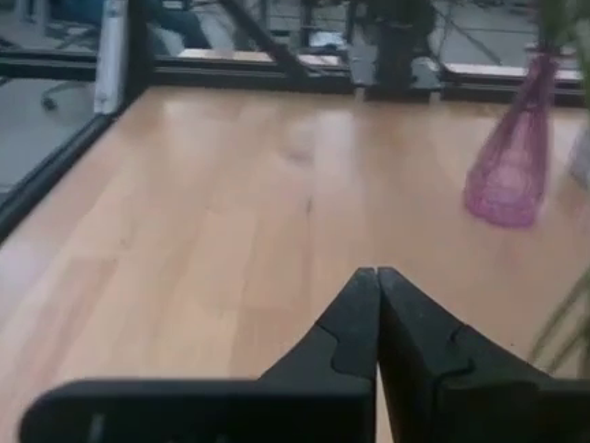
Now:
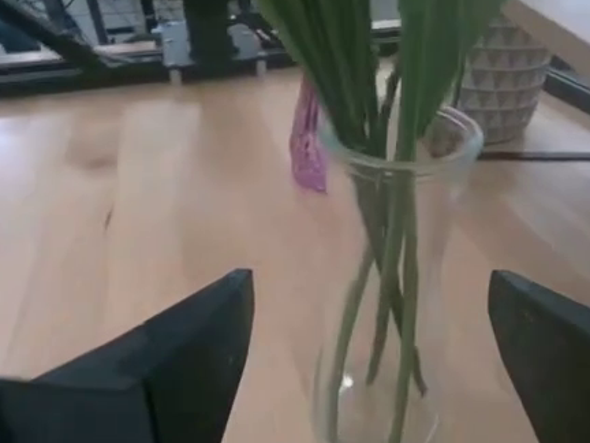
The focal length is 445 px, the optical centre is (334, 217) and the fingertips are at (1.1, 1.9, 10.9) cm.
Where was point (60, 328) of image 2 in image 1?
[279, 286]
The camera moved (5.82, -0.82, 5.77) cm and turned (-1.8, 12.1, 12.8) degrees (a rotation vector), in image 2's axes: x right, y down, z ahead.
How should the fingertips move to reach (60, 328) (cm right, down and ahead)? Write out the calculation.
Same point in image 1: (279, 286)
Lens distortion: small
Corrected for the turn = (279, 286) rotated by (1.8, -12.1, -12.8) degrees = (197, 296)
Shift in x = 197 - 60 = 137 px
Pixels from centre = 197 - 334 = -137 px
Depth = (focal length × move right - pixels from centre × move ahead) / shift = (445 × 5.82 - (-137) × 5.77) / 137 = (2589.9 - (-790.49)) / 137 = 3380.39 / 137 = 24.7 cm
Right of the camera ≈ -15.4 cm
Down from the camera ≈ 6.2 cm
Offset = (right, down, depth) - fingertips = (-15.4, 6.2, 24.7) - (1.1, 1.9, 10.9) = (-16.5, 4.3, 13.8) cm
Between the fingers? no
